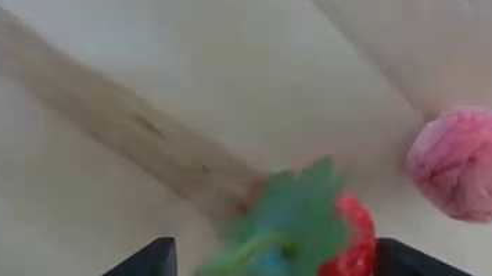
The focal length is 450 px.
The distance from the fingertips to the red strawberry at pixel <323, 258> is 0.5 inches.
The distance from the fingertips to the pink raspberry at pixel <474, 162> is 1.8 inches.
